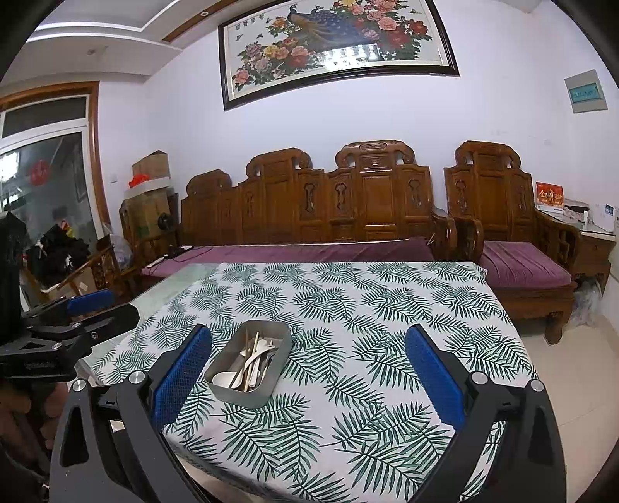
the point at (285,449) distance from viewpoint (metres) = 0.285
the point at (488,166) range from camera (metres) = 1.141
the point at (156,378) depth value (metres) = 0.071
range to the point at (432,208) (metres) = 1.265
